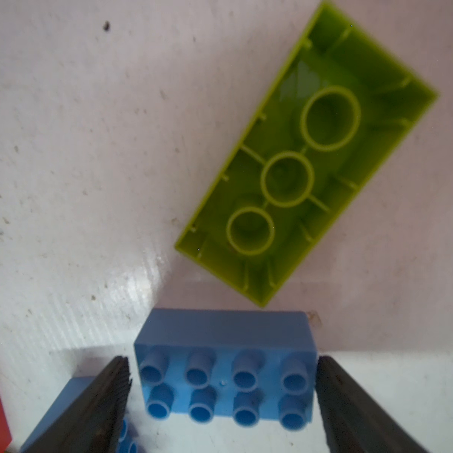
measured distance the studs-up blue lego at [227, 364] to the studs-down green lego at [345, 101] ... 82 millimetres
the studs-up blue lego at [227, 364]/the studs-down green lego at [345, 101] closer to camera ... the studs-down green lego
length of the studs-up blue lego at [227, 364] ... 59 millimetres
